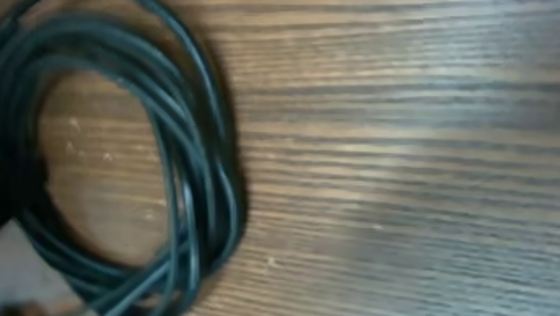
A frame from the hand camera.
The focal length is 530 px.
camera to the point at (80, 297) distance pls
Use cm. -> Approximately 22.3 cm.
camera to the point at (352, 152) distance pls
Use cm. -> Approximately 16.5 cm.
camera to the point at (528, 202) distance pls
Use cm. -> Approximately 14.3 cm.
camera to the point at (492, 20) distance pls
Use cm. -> Approximately 13.9 cm.
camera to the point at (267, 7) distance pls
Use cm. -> Approximately 16.9 cm.
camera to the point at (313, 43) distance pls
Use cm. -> Approximately 16.4 cm.
